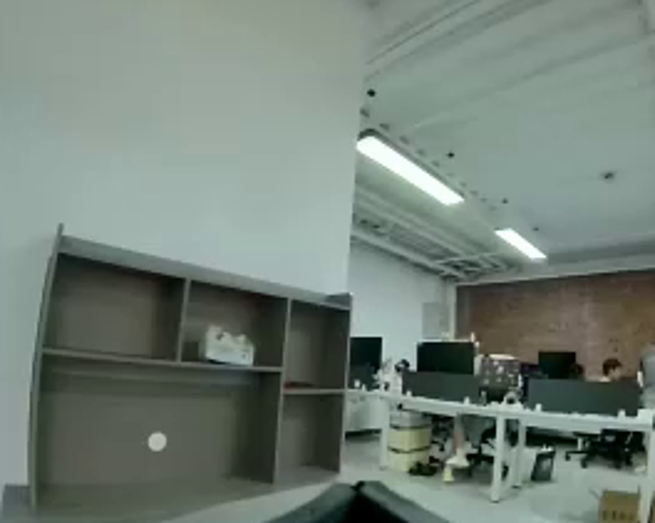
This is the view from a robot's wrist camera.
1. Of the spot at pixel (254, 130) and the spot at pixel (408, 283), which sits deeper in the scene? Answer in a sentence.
The spot at pixel (408, 283) is deeper.
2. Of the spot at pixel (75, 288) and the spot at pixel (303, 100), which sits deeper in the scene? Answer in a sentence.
The spot at pixel (303, 100) is deeper.
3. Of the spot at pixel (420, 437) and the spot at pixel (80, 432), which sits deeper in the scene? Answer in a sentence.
The spot at pixel (420, 437) is deeper.
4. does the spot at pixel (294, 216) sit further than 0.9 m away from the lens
yep
